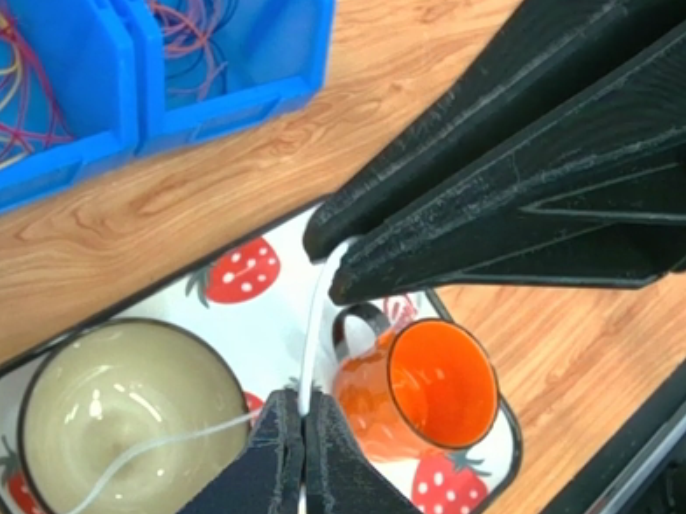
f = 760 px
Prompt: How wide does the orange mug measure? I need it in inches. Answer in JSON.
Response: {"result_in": 4.4}

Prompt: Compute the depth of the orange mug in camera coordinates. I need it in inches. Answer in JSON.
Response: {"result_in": 21.2}

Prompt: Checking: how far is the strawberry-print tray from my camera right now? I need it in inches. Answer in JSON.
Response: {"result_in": 21.3}

